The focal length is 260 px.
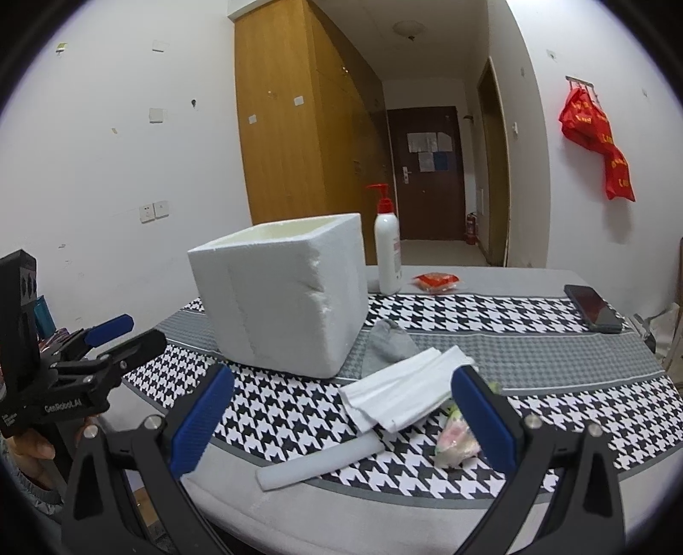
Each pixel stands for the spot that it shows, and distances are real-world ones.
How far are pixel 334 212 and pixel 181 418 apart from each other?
1.616m

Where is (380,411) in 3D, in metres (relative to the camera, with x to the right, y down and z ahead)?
(0.032, 0.100, 0.198)

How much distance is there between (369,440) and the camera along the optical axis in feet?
0.622

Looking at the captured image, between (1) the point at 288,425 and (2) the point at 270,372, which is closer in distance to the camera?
(1) the point at 288,425

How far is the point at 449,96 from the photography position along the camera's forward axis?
2.701 meters

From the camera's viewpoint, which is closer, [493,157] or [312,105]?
[312,105]

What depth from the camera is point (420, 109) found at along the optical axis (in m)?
2.940

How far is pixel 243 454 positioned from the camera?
19.2cm

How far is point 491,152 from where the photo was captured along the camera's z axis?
204.1cm

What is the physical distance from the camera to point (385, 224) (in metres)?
0.421

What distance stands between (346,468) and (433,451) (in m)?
0.073

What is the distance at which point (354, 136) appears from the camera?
1.901 metres

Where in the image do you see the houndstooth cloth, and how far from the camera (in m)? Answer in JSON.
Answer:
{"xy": [491, 316], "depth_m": 0.348}

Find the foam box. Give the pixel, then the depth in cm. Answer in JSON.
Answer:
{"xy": [280, 295], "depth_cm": 25.0}

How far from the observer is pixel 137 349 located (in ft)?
0.392

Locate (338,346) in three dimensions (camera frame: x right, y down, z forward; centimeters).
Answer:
(-0.4, 5.9, 27.6)

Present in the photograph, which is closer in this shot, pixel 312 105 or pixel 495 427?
pixel 495 427

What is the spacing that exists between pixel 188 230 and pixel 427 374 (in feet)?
4.514

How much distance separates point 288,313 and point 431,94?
399.6cm
